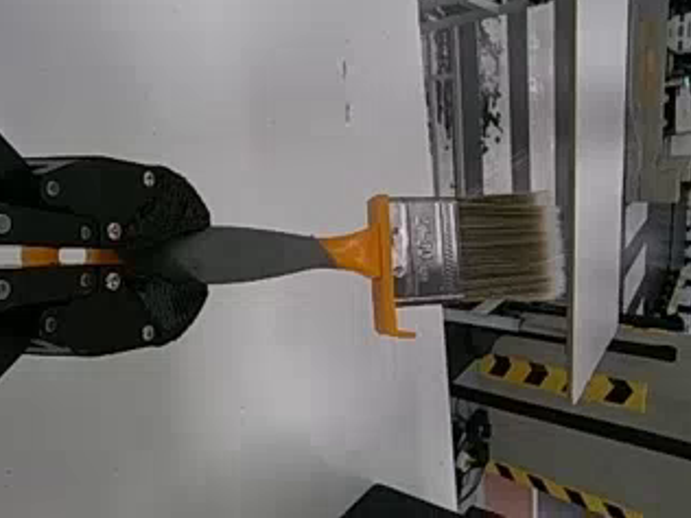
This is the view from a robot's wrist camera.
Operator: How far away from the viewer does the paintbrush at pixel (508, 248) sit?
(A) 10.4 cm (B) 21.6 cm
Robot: (B)
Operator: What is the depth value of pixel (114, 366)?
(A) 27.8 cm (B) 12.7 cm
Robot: (A)
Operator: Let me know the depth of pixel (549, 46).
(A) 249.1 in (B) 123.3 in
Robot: (B)
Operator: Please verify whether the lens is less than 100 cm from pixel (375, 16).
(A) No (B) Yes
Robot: (B)
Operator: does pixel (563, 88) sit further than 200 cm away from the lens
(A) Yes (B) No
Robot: (A)
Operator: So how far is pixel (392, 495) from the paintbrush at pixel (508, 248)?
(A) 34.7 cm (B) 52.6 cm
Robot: (A)
